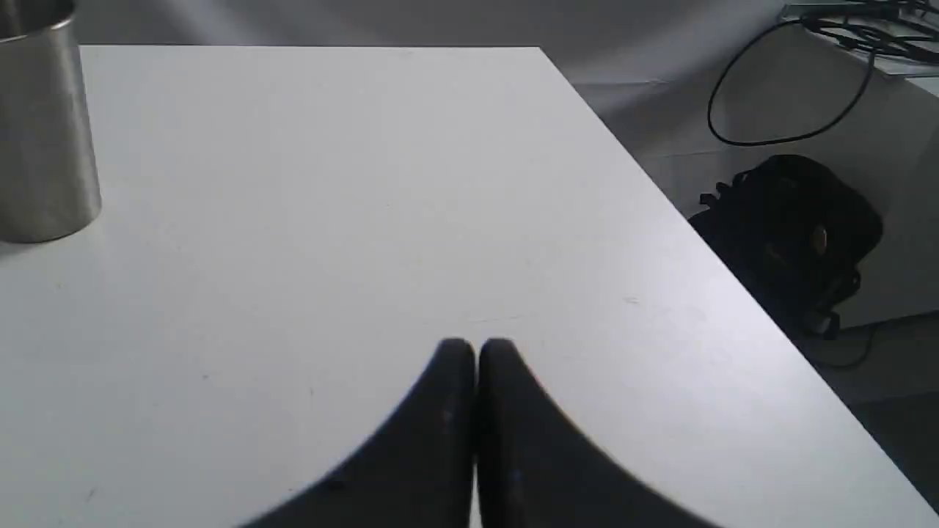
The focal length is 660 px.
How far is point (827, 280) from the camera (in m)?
1.34
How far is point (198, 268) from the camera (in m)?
0.38
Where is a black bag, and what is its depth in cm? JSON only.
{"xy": [790, 226], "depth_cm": 140.0}
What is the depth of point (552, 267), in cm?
43.2
